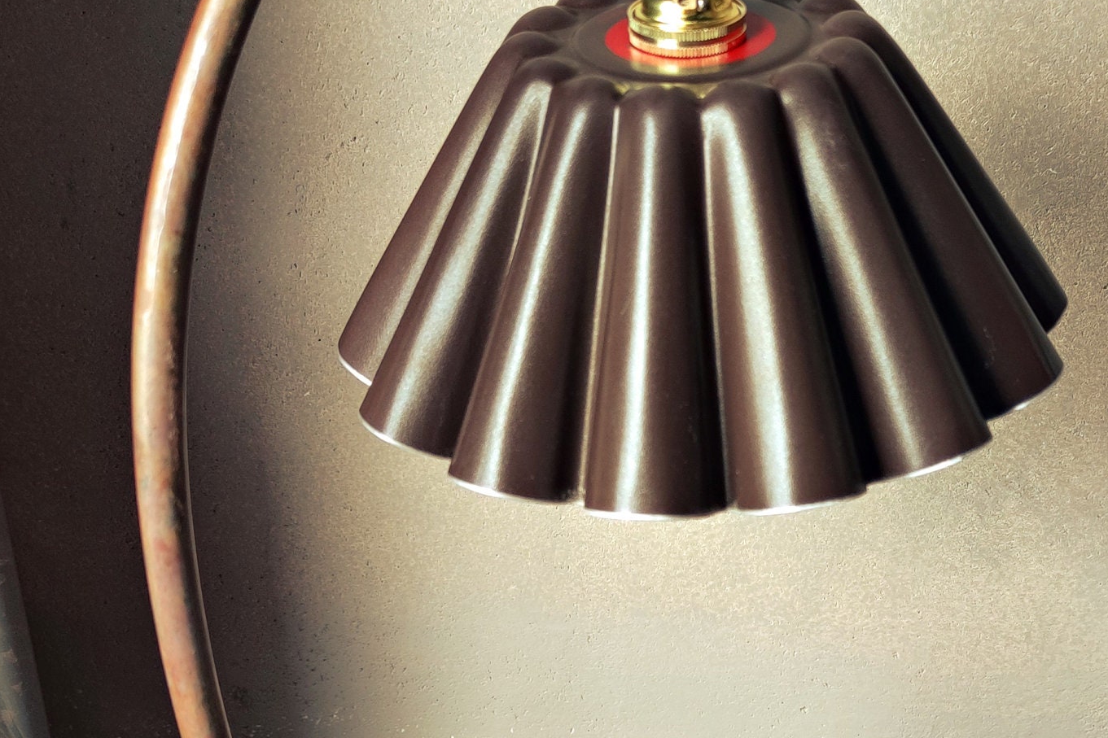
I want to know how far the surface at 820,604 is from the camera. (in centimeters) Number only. 119.0
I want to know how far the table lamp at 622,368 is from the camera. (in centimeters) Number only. 80.1
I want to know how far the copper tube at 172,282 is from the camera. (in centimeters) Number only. 79.3
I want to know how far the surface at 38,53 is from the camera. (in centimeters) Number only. 106.8
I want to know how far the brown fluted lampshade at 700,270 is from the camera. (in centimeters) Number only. 79.7
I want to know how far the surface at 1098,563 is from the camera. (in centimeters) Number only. 117.9
